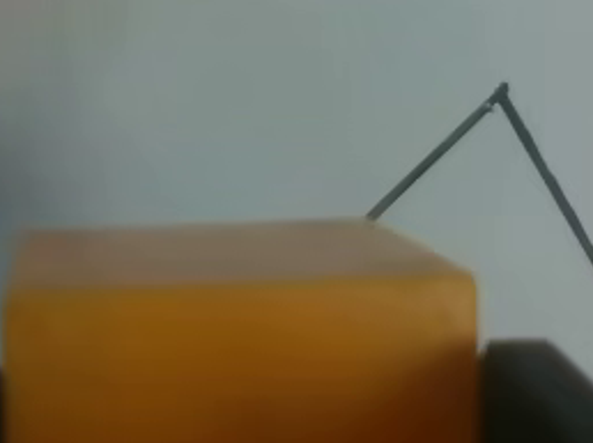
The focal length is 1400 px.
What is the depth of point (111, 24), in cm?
24.2
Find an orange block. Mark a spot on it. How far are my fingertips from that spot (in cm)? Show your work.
Where the fingertips would meet: at (210, 419), depth ~ 12.0 cm
Orange block: at (240, 402), depth ~ 12.2 cm
Forward = object depth - fingertip depth = 12.2 - 12.0 = 0.2 cm
Right of the fingertips ~ 0.3 cm
Down from the fingertips ~ -0.1 cm
Straight-line distance = sqrt(forward**2 + right**2 + down**2) = sqrt(0.2**2 + 0.3**2 + (-0.1)**2) = 0.4 cm
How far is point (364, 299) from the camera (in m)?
0.123
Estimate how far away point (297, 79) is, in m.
0.265
